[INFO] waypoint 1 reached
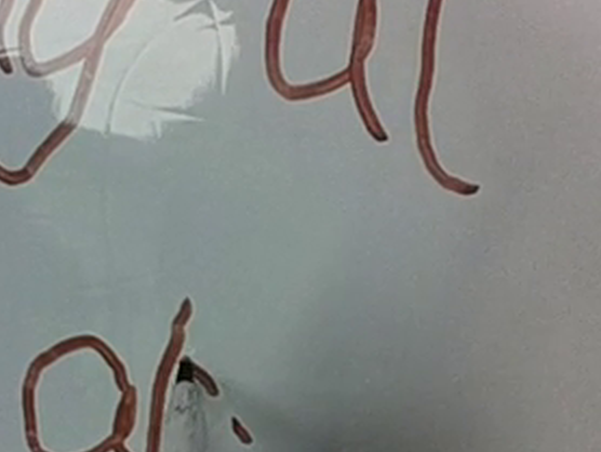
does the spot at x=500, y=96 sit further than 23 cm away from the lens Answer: no
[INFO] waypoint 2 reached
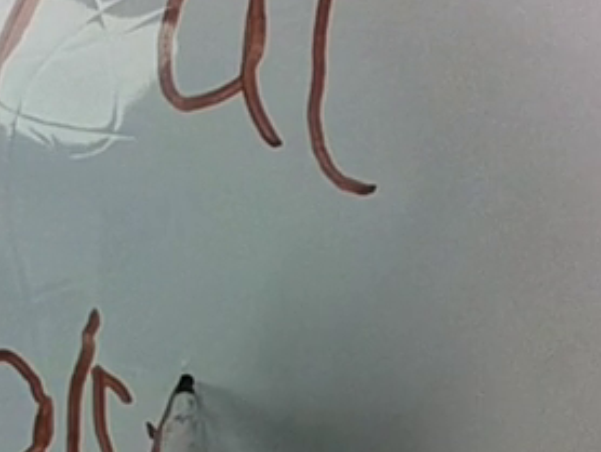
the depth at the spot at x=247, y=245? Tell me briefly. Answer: The depth of the spot at x=247, y=245 is 14.0 cm.
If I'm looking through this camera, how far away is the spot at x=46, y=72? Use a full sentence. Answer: In this image, the depth of the spot at x=46, y=72 is roughly 12.9 cm.
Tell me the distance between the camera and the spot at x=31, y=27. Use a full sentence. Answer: The spot at x=31, y=27 appears at a camera distance of 12.6 cm.
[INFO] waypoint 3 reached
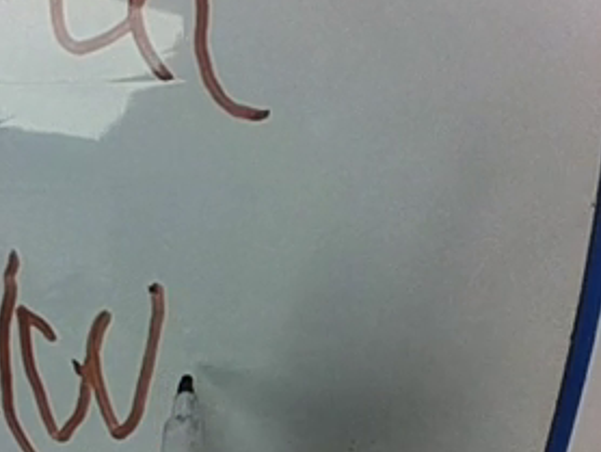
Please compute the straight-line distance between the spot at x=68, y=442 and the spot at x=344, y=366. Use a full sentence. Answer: The 3D distance between the spot at x=68, y=442 and the spot at x=344, y=366 comes to 6.4 cm.
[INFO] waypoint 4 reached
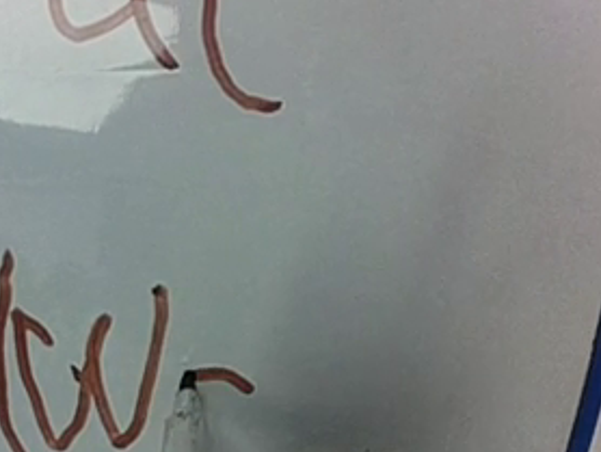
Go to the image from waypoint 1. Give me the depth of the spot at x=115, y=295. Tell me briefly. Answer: The depth of the spot at x=115, y=295 is 14.0 cm.
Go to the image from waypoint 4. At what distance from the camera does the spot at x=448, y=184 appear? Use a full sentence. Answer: Seen from the camera, the spot at x=448, y=184 lies at a depth of 13.9 cm.
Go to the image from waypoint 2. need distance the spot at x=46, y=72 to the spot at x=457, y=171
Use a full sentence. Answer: The distance separating the spot at x=46, y=72 and the spot at x=457, y=171 is roughly 7.8 cm.
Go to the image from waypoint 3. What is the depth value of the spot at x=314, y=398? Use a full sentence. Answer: The spot at x=314, y=398 appears at a camera distance of 15.7 cm.
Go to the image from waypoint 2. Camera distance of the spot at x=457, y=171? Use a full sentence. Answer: The estimated depth of the spot at x=457, y=171 from the camera is 14.0 cm.
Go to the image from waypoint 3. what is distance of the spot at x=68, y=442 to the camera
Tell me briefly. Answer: The depth of the spot at x=68, y=442 is 15.5 cm.
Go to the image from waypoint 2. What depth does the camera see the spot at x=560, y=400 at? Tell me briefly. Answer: The spot at x=560, y=400 sits 15.3 cm from the camera.
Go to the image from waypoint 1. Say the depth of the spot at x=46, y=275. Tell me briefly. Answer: The spot at x=46, y=275 sits 13.9 cm from the camera.
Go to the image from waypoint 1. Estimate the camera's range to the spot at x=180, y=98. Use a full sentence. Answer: Along the camera's viewing axis, the spot at x=180, y=98 is 13.1 cm out.
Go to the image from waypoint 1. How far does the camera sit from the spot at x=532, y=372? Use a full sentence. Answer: In camera coordinates, the spot at x=532, y=372 has a depth of 14.5 cm.
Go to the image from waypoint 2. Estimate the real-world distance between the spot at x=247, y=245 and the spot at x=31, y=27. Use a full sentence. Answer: A straight line from the spot at x=247, y=245 to the spot at x=31, y=27 would be 5.7 cm long.
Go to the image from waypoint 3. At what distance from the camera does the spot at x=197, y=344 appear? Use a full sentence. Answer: Seen from the camera, the spot at x=197, y=344 lies at a depth of 15.2 cm.
